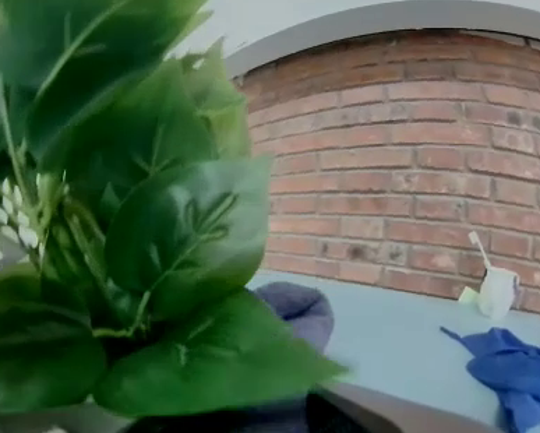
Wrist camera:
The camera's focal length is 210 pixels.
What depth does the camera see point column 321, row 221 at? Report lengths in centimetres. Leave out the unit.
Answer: 57.1
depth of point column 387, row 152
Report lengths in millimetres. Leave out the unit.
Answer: 487
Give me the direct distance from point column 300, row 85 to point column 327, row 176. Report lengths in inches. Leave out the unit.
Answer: 11.8
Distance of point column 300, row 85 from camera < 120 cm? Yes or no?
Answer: yes
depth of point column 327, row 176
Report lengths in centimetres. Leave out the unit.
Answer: 56.9
